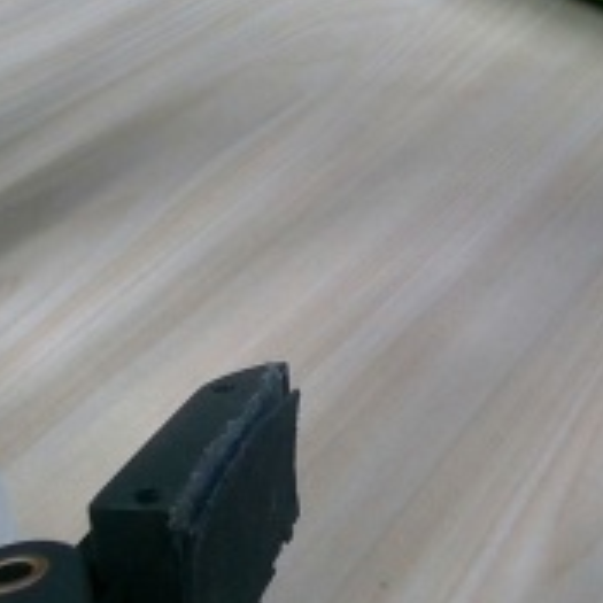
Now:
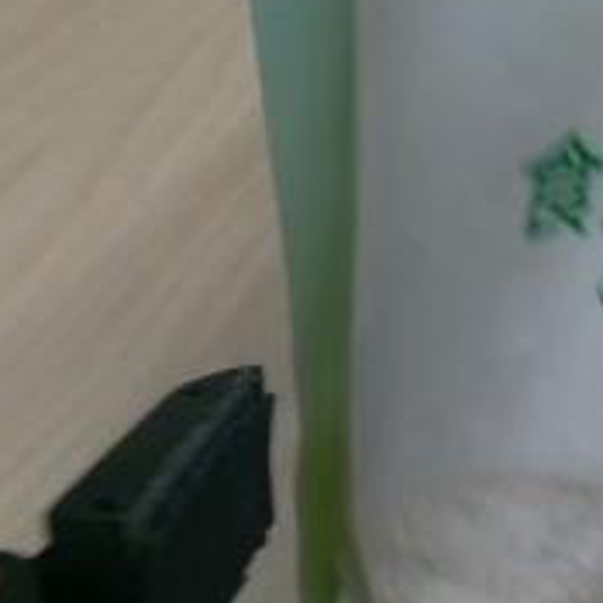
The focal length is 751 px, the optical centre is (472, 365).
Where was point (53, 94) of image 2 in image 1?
out of view
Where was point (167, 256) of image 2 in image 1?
out of view
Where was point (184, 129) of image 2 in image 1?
out of view
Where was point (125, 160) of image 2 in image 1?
out of view
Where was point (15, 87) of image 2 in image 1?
out of view
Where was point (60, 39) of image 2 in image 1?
out of view
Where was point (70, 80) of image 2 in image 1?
out of view
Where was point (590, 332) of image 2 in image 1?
out of view
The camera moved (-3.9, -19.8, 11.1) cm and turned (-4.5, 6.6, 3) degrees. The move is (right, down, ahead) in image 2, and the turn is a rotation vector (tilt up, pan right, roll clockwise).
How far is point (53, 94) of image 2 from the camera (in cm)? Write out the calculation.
Match in image 1: out of view, so can't triangulate
Estimated depth ≈ 23.3 cm
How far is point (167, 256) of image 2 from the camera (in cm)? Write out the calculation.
Match in image 1: out of view, so can't triangulate
Estimated depth ≈ 20.4 cm
